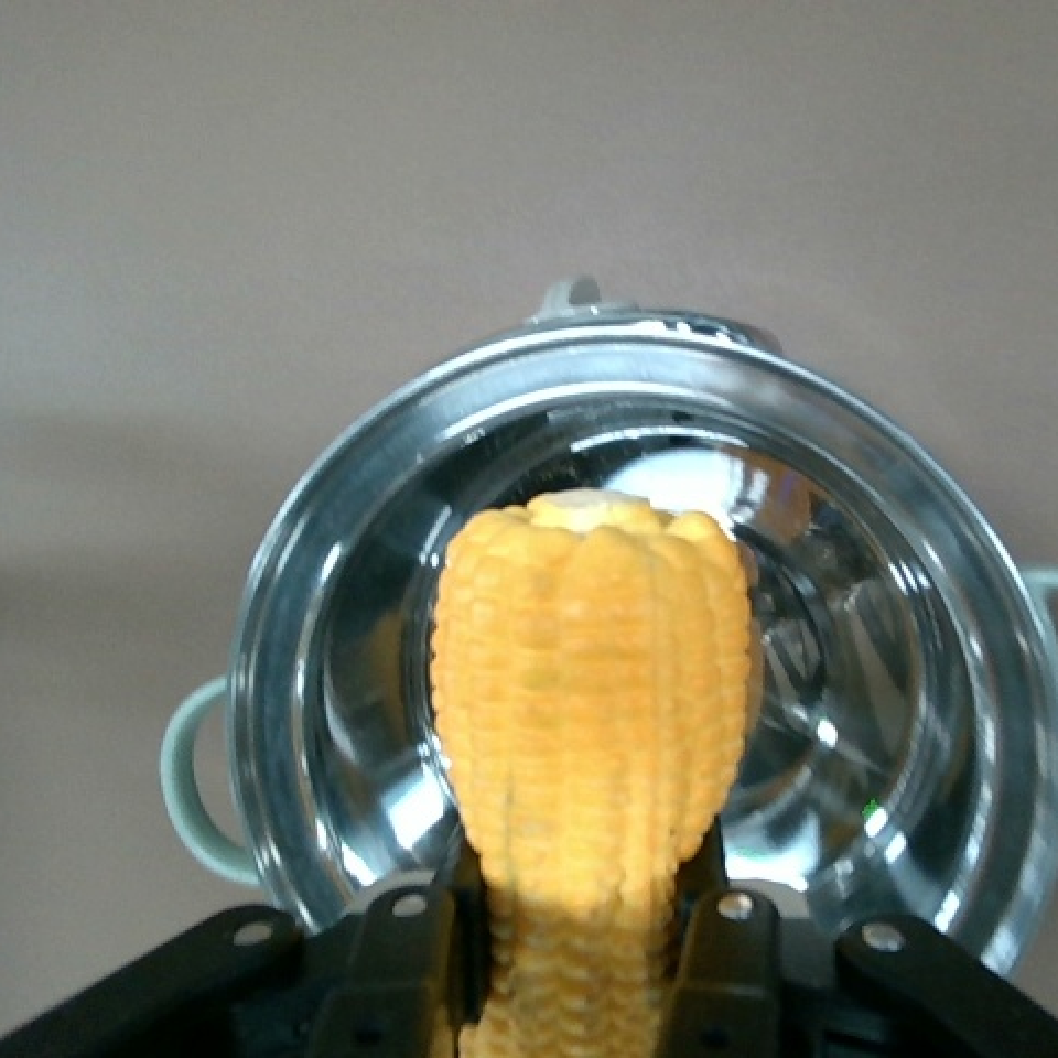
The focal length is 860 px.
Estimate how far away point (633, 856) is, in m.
0.125
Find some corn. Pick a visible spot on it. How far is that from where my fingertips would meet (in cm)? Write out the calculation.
Where the fingertips would meet: at (599, 843), depth ≈ 16.4 cm
Corn: at (589, 649), depth ≈ 12.1 cm
Forward = object depth - fingertip depth = 12.1 - 16.4 = -4.3 cm
Right of the fingertips ≈ 0.1 cm
Down from the fingertips ≈ -4.3 cm
Total distance = sqrt(forward^2 + right^2 + down^2) = sqrt((-4.3)^2 + 0.1^2 + (-4.3)^2) = 6.1 cm
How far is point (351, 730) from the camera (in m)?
0.274
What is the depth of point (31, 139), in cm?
40.5
